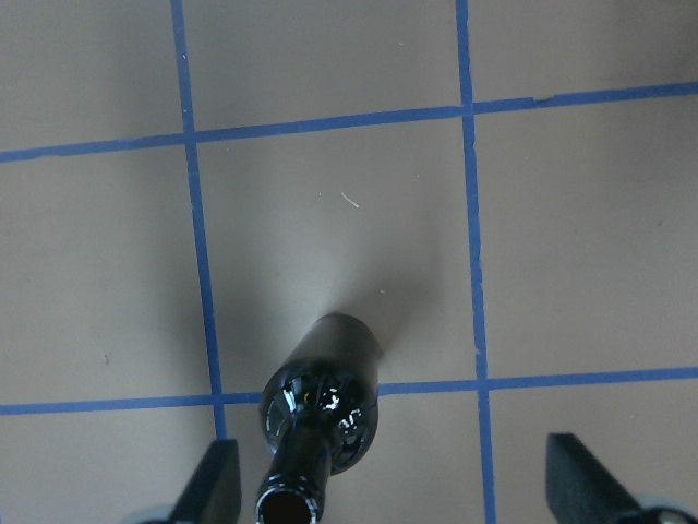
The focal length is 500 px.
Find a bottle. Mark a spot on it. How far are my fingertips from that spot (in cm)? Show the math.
Where the fingertips would meet: at (389, 448), depth ~ 16.0 cm
Bottle: at (319, 408), depth ~ 27.9 cm
Ahead = object depth - fingertip depth = 27.9 - 16.0 = 11.9 cm
Right of the fingertips ~ -3.1 cm
Down from the fingertips ~ 2.3 cm
Straight-line distance = sqrt(ahead**2 + right**2 + down**2) = sqrt(11.9**2 + (-3.1)**2 + 2.3**2) = 12.5 cm
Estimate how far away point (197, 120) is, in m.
0.441
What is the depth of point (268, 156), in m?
0.439
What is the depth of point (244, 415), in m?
0.464
